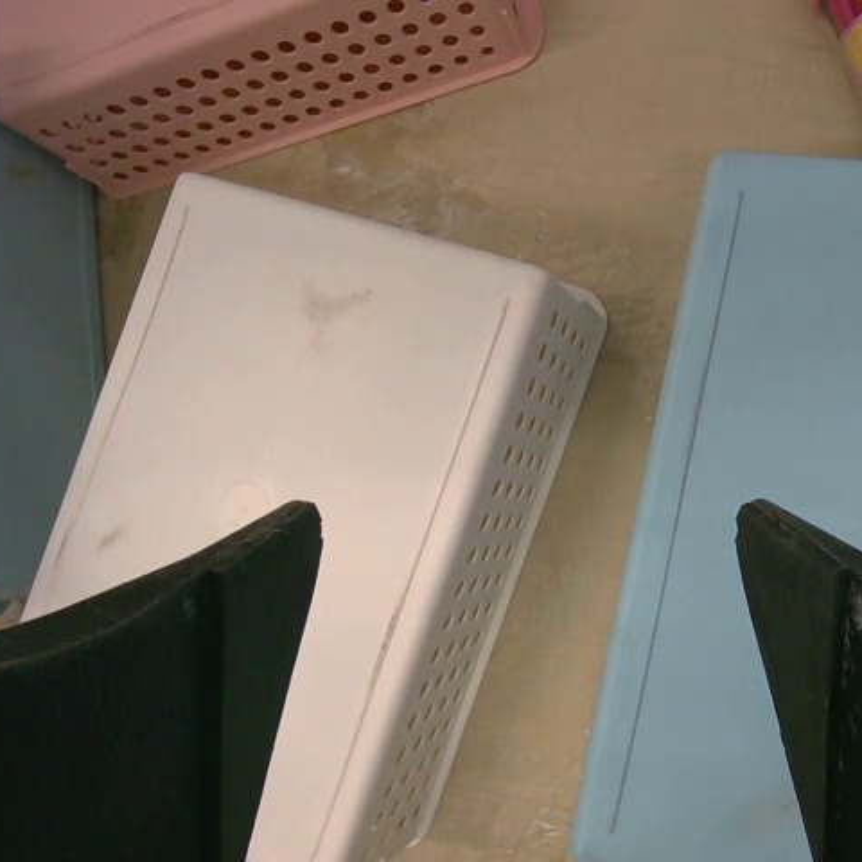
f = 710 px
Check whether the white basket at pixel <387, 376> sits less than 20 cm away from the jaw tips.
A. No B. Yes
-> B
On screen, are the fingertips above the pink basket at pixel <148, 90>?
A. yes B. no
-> B
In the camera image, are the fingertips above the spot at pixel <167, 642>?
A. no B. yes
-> B
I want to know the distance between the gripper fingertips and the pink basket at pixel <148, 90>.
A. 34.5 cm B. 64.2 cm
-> A
